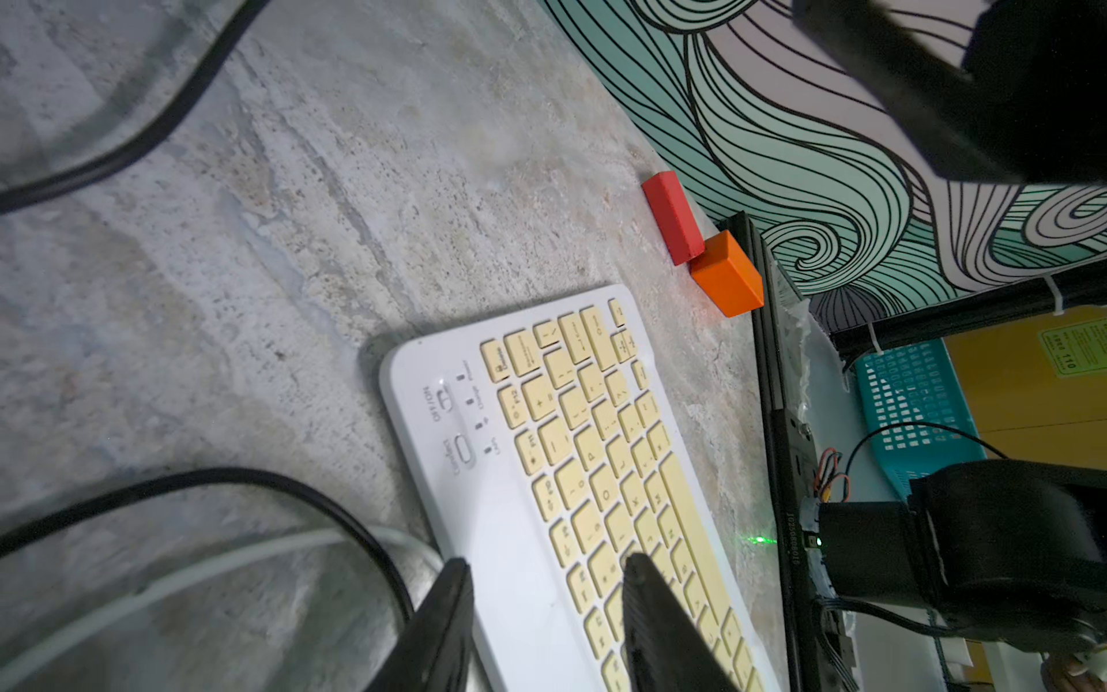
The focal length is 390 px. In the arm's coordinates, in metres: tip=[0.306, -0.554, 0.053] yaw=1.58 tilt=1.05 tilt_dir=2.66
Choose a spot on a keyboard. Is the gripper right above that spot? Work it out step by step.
Keyboard: at (484, 514)
Where the gripper would land: (479, 564)
Offset right in the picture: about 0.001 m
Offset up in the picture: about 0.013 m
Picture right, in the arm's axes = (cos(yaw), sin(yaw)) = (cos(1.58), sin(1.58)) = (-0.009, 1.000)
Picture up, in the arm's axes = (-sin(yaw), cos(yaw)) = (-1.000, -0.009)
Move = offset right * picture right + offset up * picture up = 0.001 * (-0.009, 1.000) + 0.013 * (-1.000, -0.009) = (-0.013, 0.001) m
Target = tip + move = (0.306, -0.554) + (-0.013, 0.001) = (0.293, -0.553) m
Length of the move = sqrt((-0.013)^2 + 0.001^2) = 0.013 m
Lined up (within 0.02 m)? 0.013 < 0.02, so yes
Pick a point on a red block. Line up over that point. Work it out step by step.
Red block: at (671, 215)
Where the gripper would land: (479, 564)
Offset right in the picture: about 0.136 m
Offset up in the picture: about 0.195 m
Picture right, in the arm's axes = (cos(yaw), sin(yaw)) = (cos(1.58), sin(1.58)) = (-0.009, 1.000)
Picture up, in the arm's axes = (-sin(yaw), cos(yaw)) = (-1.000, -0.009)
Move = offset right * picture right + offset up * picture up = 0.136 * (-0.009, 1.000) + 0.195 * (-1.000, -0.009) = (-0.196, 0.134) m
Target = tip + move = (0.306, -0.554) + (-0.196, 0.134) = (0.110, -0.420) m
Length of the move = sqrt((-0.196)^2 + 0.134^2) = 0.237 m
Lined up before the move (within 0.02 m)? 0.237 >= 0.02, so no
